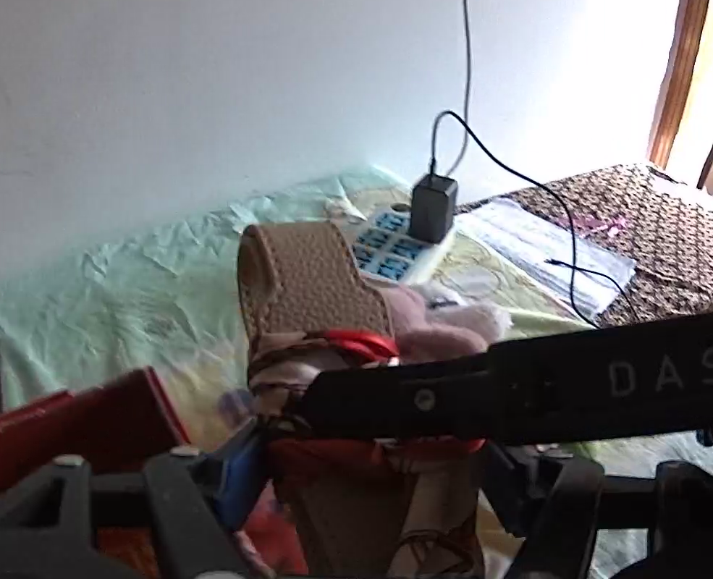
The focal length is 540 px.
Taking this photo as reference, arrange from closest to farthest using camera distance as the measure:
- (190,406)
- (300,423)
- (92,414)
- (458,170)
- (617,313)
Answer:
(300,423)
(92,414)
(190,406)
(617,313)
(458,170)

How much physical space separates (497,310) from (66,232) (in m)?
0.519

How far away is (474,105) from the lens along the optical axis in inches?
34.18

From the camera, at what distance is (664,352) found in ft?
0.216

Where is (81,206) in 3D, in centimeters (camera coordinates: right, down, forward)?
(-33.6, -10.1, 59.6)

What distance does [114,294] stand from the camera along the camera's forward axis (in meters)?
0.556

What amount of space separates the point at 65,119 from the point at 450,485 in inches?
23.45

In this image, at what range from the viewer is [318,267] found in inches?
5.99

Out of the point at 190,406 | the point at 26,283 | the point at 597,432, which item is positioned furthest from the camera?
the point at 26,283

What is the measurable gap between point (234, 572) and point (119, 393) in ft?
0.858

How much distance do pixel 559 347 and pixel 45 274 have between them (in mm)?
652

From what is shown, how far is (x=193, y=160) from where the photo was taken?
655mm

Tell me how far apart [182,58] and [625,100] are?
3.319ft

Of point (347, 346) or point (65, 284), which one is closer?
point (347, 346)

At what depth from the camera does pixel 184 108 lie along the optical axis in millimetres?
611

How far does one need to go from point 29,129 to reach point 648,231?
107.6 cm

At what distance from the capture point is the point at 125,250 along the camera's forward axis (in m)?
0.624

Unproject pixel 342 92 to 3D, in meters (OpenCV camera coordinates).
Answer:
(-0.021, -0.274, 0.722)

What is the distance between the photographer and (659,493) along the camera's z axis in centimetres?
7.9

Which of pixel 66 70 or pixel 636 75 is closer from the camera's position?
pixel 66 70

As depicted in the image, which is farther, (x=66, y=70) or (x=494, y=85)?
(x=494, y=85)

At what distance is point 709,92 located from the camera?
4.032 ft

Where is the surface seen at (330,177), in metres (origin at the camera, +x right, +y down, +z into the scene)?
(-0.039, -0.162, 0.779)
